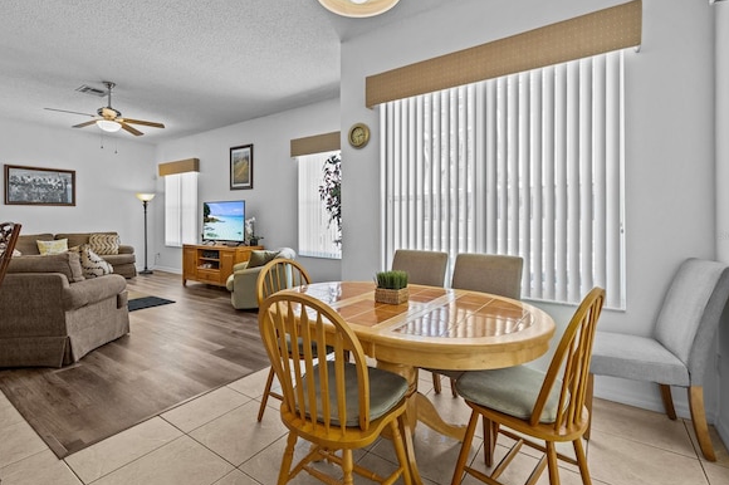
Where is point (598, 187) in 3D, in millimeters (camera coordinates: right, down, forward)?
(1496, -352, 2313)

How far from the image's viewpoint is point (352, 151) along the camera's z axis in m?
3.41

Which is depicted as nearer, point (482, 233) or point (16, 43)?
point (482, 233)

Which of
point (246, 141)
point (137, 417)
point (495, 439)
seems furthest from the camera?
point (246, 141)

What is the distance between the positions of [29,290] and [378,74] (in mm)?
3275

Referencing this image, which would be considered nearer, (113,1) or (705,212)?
(705,212)

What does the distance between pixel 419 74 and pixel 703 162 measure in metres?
1.93

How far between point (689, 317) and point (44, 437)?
3.38 m

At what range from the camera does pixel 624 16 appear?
2.14 meters

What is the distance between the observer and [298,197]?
18.0 feet

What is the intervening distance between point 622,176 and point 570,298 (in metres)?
0.84

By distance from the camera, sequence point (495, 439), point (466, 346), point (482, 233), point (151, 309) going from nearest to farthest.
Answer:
point (466, 346) → point (495, 439) → point (482, 233) → point (151, 309)

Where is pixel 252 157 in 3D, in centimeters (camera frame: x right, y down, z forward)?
(-194, -146, 614)

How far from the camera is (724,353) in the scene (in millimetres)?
1963

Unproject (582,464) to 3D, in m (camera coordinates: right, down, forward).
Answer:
(0.79, 0.80, 1.33)

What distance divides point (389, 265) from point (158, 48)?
3.12 m

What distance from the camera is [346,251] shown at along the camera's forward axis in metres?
3.48

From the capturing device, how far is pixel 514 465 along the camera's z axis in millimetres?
1738

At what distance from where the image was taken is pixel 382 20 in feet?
10.1

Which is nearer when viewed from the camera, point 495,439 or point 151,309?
point 495,439

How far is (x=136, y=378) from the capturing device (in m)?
2.62

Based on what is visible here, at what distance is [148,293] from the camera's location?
5.55 meters

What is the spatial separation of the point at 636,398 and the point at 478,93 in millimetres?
2311
